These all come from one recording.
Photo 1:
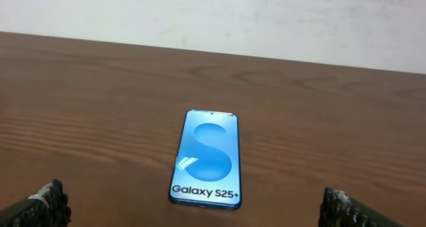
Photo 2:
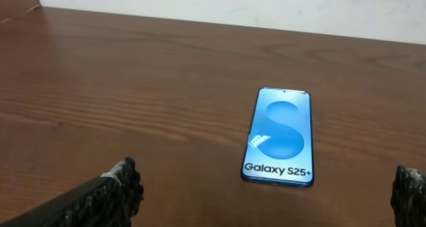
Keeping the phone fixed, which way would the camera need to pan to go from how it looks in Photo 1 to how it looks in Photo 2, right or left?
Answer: left
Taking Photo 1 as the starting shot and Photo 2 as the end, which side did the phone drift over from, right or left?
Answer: left
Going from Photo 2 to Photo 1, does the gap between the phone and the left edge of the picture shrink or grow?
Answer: shrink
